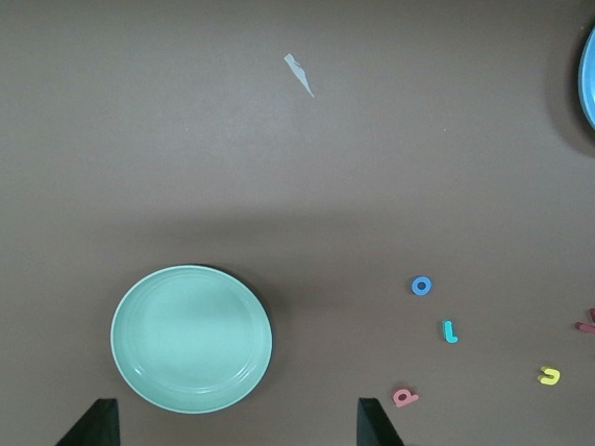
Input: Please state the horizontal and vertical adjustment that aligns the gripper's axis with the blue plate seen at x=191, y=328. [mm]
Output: In gripper coordinates, pointing the fingers straight at the blue plate seen at x=191, y=328 calls for a shift of 84 mm left and 62 mm down.
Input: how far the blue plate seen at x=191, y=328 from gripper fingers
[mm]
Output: Around 360 mm to the blue plate seen at x=191, y=328.
